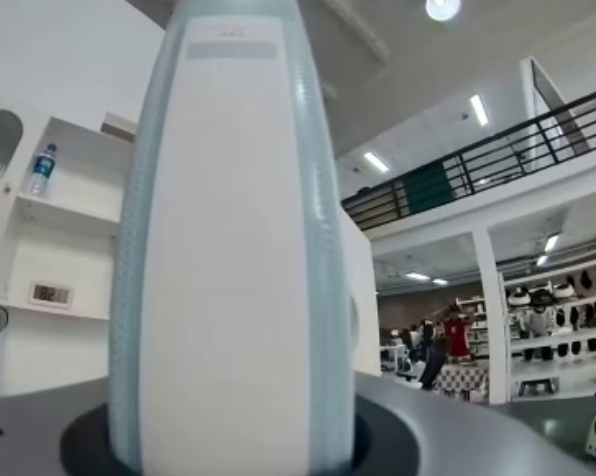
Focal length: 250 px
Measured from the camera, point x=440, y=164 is 3.9 meters away.
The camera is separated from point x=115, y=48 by 1.0 meters.
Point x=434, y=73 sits 4.2 meters from the camera.
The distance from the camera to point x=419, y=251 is 4.8 meters.
